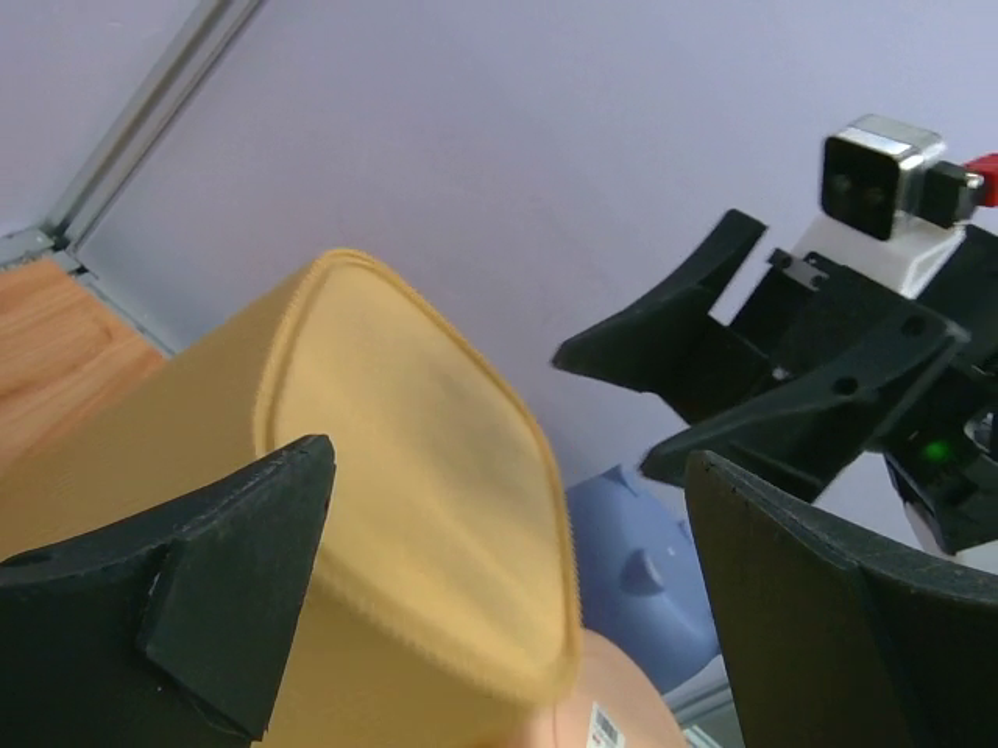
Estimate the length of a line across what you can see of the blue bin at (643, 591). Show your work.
Actual size ~ 20.0 cm
Opposite edges: (610, 469), (665, 690)
Size in the image = sqrt((665 - 610)**2 + (690 - 469)**2) = 228 px
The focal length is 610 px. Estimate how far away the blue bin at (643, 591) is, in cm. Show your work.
Depth = focal length * actual size / size in the image = 610 * 20.0 / 228 = 53.5 cm
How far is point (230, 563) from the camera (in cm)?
9.6
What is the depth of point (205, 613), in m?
0.089
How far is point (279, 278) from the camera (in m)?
0.650
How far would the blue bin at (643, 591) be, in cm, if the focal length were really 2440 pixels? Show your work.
Depth = focal length * actual size / size in the image = 2440 * 20.0 / 228 = 214.0 cm
